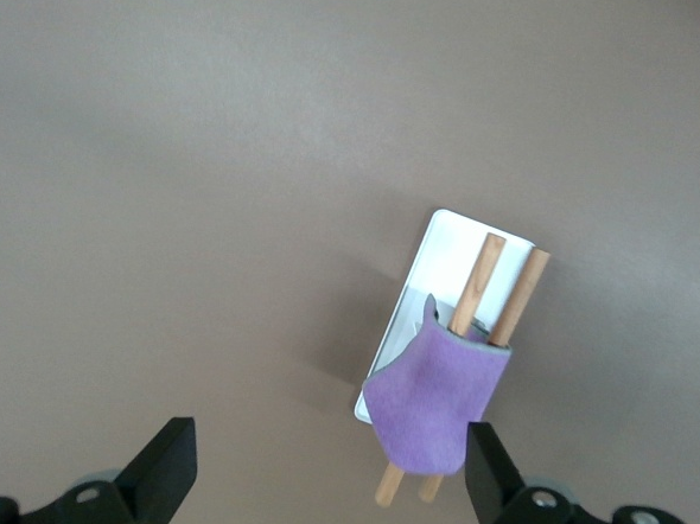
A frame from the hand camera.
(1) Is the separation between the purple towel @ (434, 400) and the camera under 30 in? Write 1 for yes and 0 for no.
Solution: 1
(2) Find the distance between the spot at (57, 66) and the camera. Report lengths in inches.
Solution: about 18.3 in
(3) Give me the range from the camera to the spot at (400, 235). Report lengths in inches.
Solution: about 18.2 in
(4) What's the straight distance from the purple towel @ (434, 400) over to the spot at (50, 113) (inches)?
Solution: about 18.4 in
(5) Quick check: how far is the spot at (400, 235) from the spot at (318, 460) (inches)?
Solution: about 10.7 in
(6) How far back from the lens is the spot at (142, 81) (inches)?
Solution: about 18.1 in
